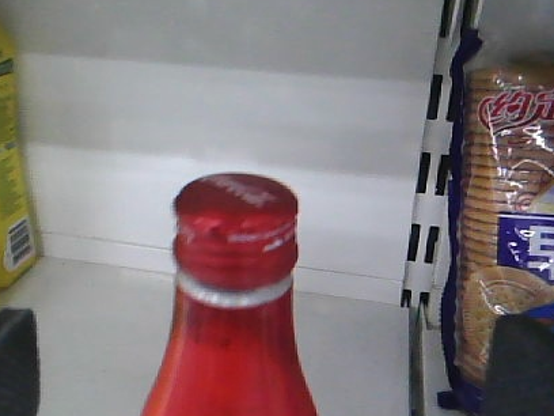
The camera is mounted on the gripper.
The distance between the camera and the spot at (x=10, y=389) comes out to 10 centimeters.
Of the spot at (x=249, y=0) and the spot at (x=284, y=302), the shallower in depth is the spot at (x=284, y=302).
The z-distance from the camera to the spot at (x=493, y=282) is 35 centimeters.
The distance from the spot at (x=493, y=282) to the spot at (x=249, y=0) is 22 centimeters.
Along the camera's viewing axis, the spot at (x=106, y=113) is 46 centimeters out.
